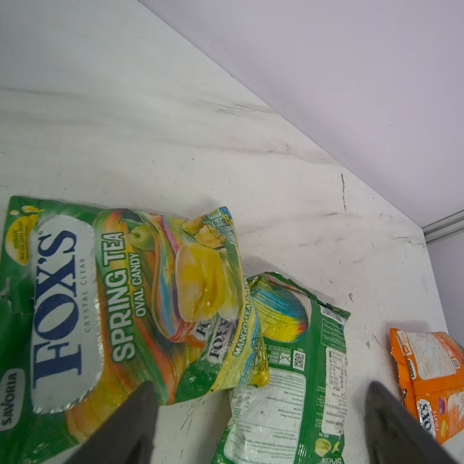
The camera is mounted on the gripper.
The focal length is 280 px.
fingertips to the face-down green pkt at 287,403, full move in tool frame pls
right: 1.8 centimetres, then down: 9.6 centimetres, then forward: 6.5 centimetres
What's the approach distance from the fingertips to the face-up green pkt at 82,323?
4.9 centimetres
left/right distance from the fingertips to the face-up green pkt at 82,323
left: 9.2 centimetres
